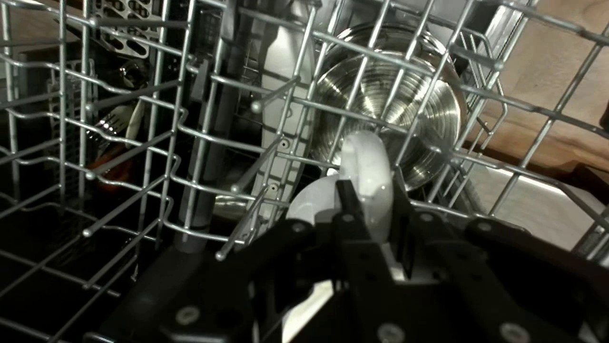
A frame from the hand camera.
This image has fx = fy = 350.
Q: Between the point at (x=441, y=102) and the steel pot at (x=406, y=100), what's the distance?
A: 3.9 centimetres
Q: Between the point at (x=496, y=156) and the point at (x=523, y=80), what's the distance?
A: 17.9 centimetres
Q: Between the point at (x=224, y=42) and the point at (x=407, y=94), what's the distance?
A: 26.2 centimetres
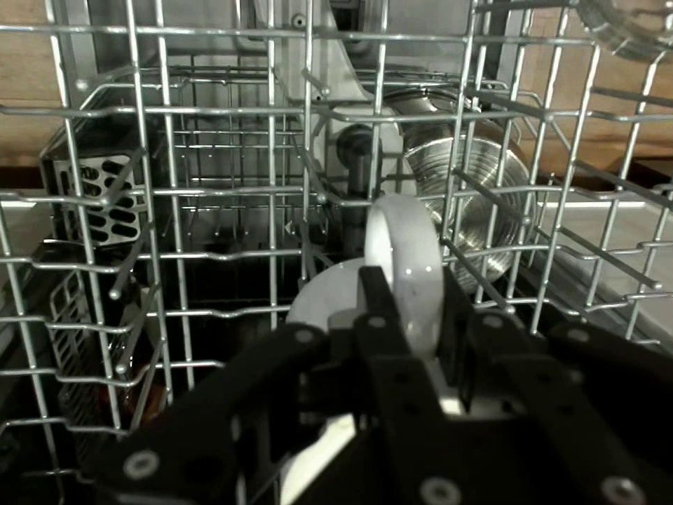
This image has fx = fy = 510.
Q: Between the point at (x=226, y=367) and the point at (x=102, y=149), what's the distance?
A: 43.9 centimetres
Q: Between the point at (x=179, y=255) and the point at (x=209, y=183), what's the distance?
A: 41.1 centimetres
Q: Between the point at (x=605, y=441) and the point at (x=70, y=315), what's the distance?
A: 49.3 centimetres
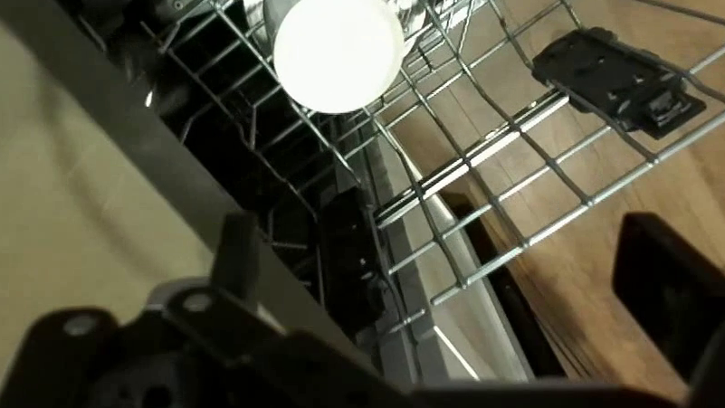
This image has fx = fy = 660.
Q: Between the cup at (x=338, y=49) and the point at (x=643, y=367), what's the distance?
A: 131.0 centimetres
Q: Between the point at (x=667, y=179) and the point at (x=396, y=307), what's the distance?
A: 102.2 centimetres
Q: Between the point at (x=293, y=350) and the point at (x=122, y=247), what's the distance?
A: 13.4 centimetres
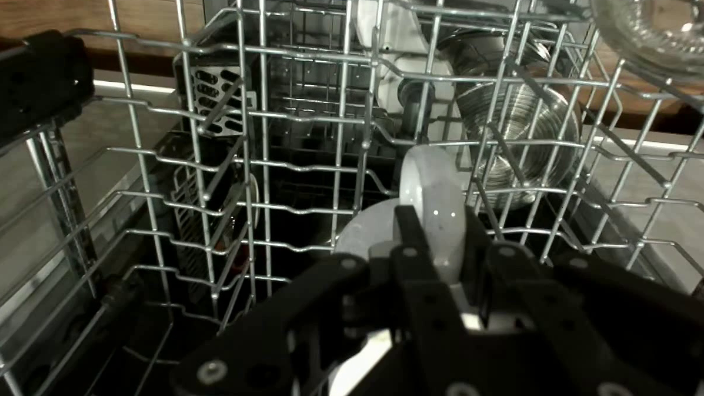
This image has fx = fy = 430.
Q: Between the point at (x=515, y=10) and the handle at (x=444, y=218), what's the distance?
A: 17.3 centimetres
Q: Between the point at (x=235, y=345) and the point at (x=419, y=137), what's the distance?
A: 23.6 centimetres
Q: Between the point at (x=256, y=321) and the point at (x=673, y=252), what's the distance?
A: 56.5 centimetres
